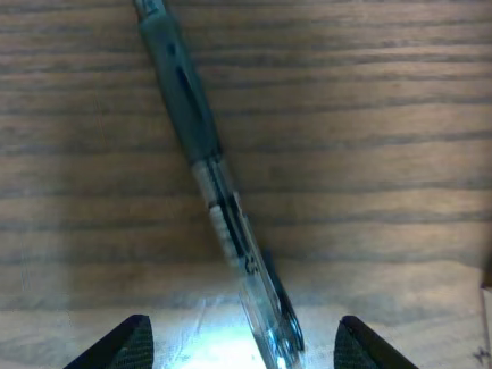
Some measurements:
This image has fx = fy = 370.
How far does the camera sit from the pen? About 11.6 cm
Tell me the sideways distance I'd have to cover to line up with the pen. Right 0.8 cm
